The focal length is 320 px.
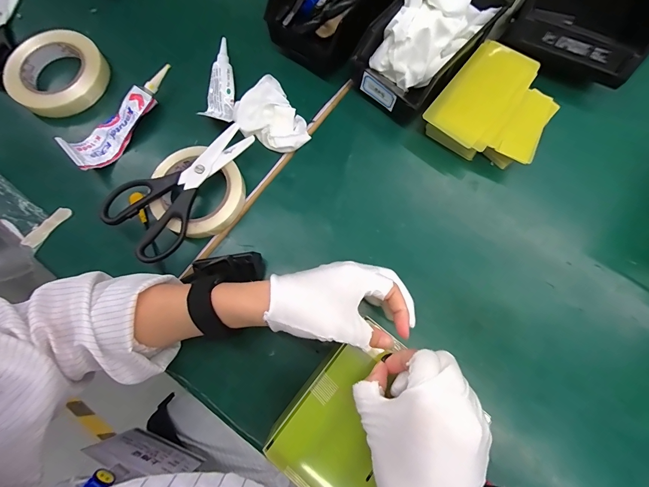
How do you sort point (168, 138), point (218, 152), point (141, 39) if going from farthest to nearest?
1. point (141, 39)
2. point (168, 138)
3. point (218, 152)

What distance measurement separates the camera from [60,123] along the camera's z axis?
43.9 centimetres

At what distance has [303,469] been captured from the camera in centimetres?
26.4

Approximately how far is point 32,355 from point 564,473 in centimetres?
51.4

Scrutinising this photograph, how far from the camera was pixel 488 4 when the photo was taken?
0.390m

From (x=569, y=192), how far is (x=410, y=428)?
37.2 centimetres

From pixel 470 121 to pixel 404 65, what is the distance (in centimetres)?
10.9

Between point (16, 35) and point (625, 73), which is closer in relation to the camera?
point (625, 73)

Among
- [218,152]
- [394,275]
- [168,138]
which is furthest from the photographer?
[168,138]

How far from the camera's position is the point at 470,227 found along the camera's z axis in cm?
38.6

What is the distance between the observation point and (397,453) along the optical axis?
21.1cm

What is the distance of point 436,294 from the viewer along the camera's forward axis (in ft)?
1.215

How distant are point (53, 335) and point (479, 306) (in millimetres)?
429

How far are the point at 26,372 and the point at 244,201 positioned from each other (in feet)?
0.821

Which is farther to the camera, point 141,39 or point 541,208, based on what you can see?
point 141,39

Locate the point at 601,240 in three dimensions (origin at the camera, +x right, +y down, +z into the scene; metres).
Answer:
(0.342, -0.004, 0.391)

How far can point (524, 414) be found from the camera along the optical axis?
0.343 m

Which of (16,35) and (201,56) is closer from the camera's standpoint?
(201,56)

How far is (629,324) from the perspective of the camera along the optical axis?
369 millimetres

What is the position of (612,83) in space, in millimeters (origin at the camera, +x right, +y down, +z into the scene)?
(366, -203, 403)

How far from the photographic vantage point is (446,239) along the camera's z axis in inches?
15.04

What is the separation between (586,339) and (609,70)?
33.2 centimetres

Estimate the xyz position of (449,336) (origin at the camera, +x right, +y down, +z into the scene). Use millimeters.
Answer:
(141, 105, 357)
